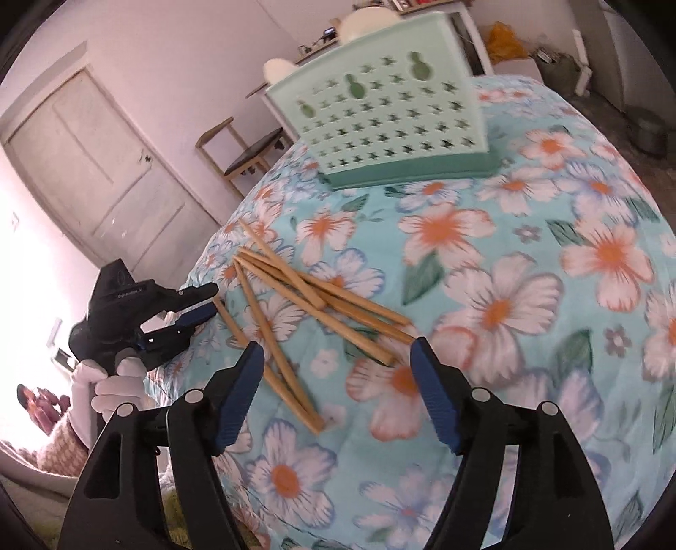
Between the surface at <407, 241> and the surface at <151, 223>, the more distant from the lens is the surface at <151, 223>.
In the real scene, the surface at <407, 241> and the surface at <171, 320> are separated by 30 centimeters, point to point.
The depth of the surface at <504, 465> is 7 centimeters.
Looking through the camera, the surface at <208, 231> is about 178 centimeters away.
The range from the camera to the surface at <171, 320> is 29 centimeters.
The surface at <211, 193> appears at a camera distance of 158 centimeters.
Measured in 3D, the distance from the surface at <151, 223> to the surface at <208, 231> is 46 centimeters.
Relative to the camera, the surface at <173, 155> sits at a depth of 132 centimeters.
